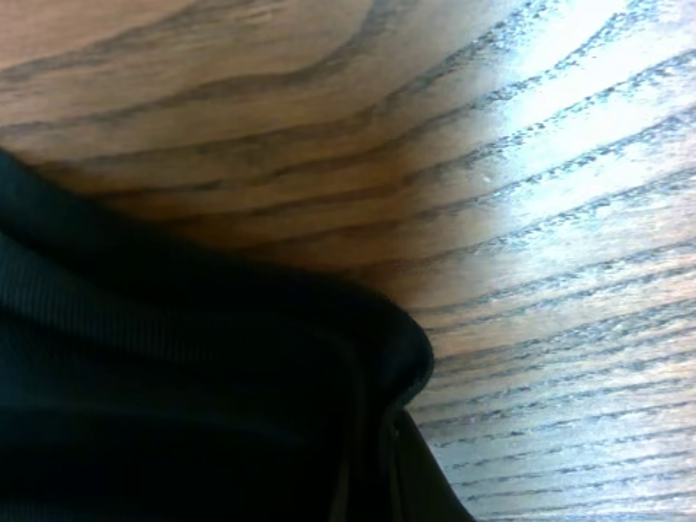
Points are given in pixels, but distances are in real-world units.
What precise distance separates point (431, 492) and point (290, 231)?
51mm

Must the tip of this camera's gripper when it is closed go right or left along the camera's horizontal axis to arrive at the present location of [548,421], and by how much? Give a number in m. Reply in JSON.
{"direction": "right", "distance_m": 0.036}

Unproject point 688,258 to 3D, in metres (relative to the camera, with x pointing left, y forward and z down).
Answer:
(-0.061, 0.081, 0.000)

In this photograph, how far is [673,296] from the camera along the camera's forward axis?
8.3 cm

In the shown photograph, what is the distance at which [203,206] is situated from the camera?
9.2 cm

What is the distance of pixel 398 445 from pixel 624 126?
0.065 metres

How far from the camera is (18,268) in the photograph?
9.9 centimetres

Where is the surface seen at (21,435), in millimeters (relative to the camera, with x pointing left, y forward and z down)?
(75, 112, 40)

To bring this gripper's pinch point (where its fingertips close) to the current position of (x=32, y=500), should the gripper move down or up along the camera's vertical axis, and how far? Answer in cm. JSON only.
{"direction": "down", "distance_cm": 2.3}

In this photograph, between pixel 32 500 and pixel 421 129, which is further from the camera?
pixel 32 500

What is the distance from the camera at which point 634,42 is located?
0.243 feet

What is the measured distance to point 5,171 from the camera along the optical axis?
0.312 ft

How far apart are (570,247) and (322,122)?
0.050 metres

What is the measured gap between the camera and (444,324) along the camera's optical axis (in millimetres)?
91

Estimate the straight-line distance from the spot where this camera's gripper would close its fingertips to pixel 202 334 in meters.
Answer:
0.039

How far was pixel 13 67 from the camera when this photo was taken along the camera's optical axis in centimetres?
9.0

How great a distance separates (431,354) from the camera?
92 millimetres

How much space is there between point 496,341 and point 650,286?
0.030 m

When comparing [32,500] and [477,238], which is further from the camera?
[32,500]

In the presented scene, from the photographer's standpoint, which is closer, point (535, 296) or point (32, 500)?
point (535, 296)

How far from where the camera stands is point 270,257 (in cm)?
9.2

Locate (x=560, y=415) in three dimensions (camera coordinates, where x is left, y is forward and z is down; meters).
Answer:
(-0.043, 0.092, 0.031)

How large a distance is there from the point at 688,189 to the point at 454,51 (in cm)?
4.7

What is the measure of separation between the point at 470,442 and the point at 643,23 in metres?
0.083

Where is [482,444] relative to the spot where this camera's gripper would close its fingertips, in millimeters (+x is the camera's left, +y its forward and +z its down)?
(-23, 1, 4)
